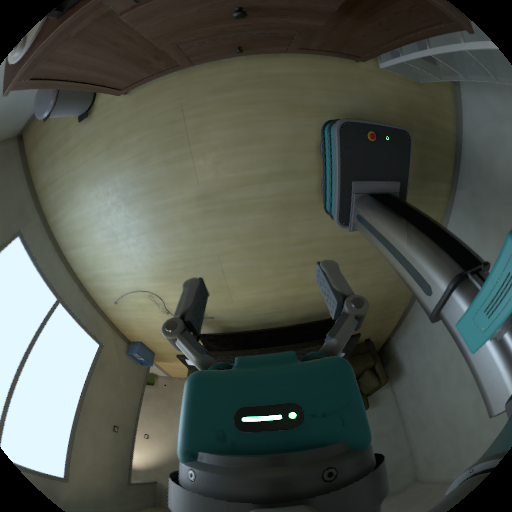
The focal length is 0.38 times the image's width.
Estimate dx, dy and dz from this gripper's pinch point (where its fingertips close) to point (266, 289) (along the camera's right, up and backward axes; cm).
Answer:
(8.2, -25.6, -141.4)

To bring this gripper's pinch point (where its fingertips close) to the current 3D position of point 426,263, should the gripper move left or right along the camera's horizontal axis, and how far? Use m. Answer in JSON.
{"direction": "right", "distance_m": 0.509}

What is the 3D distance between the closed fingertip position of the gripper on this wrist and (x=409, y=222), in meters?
0.714

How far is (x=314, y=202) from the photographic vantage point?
113.2 cm

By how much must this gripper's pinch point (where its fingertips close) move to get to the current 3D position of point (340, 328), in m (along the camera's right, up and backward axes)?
(0.034, -0.017, 0.046)

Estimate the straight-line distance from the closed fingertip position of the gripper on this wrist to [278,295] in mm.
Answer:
1507

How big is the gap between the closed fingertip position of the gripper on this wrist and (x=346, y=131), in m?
0.873

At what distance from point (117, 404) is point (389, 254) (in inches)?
115.12

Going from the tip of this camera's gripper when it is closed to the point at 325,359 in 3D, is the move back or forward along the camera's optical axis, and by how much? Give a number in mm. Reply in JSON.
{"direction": "back", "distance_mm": 66}

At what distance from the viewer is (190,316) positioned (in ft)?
0.298

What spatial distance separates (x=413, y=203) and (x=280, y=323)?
5.344 feet

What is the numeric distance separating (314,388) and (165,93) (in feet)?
4.100

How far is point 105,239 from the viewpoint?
3.913ft

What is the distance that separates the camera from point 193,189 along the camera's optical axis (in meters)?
1.053

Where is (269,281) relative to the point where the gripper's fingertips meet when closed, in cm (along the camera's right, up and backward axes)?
(10.2, -18.4, -136.6)

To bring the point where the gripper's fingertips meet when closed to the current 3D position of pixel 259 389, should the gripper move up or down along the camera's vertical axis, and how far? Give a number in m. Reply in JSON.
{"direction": "down", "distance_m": 0.025}

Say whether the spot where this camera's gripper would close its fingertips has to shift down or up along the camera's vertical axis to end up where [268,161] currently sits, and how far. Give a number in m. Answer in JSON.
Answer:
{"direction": "up", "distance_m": 0.541}

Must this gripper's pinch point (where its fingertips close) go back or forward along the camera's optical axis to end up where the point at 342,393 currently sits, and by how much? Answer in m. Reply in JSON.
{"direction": "back", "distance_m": 0.078}

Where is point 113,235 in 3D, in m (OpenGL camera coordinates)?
(-1.084, 0.156, -1.180)

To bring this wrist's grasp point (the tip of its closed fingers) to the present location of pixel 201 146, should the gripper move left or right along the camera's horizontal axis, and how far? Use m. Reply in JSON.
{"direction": "left", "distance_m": 0.303}
